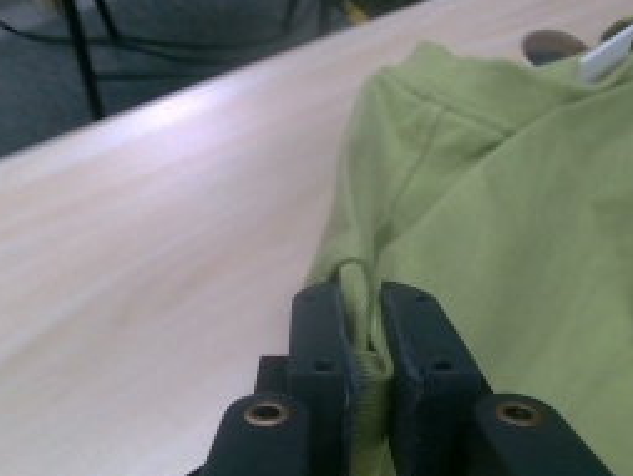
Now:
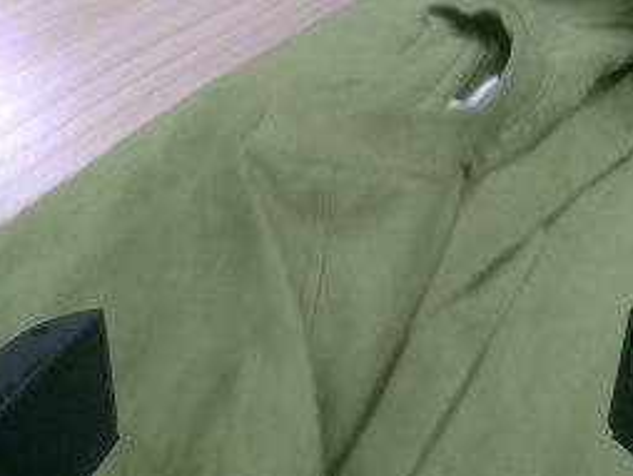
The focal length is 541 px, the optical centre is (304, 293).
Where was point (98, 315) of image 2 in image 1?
on the gripper
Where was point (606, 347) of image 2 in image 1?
out of view
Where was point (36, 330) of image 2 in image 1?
on the gripper
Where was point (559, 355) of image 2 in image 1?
out of view
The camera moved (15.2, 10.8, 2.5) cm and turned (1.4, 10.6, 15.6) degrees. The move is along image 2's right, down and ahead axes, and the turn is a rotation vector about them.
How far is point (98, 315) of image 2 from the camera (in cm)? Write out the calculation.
Same point in image 1: it moves with the camera, so can't triangulate
Depth by eye ≈ 8.3 cm
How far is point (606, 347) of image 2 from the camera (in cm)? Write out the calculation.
Same point in image 1: out of view, so can't triangulate
Depth by eye ≈ 18.7 cm
